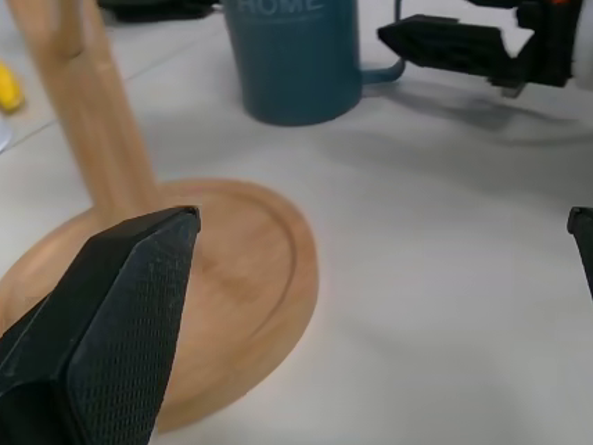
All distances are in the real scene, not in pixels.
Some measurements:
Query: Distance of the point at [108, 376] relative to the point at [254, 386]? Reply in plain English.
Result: Straight line: 0.125 metres.
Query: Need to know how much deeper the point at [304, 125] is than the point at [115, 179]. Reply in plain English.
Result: My estimate is 0.148 metres.
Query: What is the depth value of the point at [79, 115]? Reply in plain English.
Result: Roughly 0.160 metres.
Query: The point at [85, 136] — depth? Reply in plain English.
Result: 0.164 metres, roughly.
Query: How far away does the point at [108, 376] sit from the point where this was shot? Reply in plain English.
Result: Looks like 0.069 metres.
